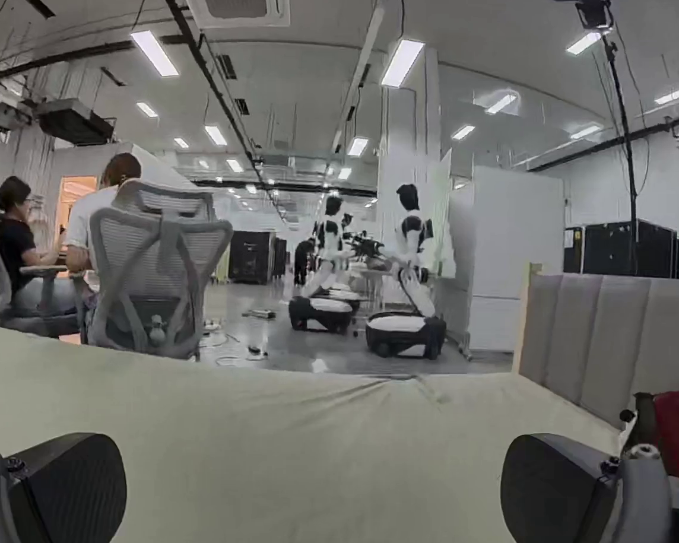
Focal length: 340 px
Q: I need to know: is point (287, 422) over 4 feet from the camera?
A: no
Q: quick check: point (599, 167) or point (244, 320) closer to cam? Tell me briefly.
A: Pretty sure it's point (244, 320).
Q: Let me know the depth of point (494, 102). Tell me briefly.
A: Somewhere near 20.6 feet.
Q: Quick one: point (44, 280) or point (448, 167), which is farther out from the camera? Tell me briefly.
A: The more distant is point (448, 167).
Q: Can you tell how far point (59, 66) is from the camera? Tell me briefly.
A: I'd estimate 14.8 feet.
